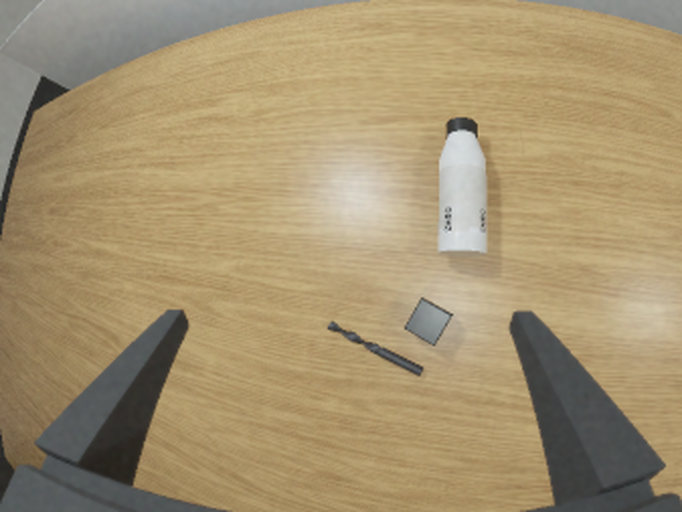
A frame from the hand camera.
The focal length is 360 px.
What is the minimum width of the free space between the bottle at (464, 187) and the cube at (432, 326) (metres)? ~0.04 metres
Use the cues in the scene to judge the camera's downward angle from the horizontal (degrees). ~69°
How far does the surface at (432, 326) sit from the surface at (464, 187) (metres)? ~0.12 metres
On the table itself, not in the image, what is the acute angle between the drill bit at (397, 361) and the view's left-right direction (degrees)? ~26°
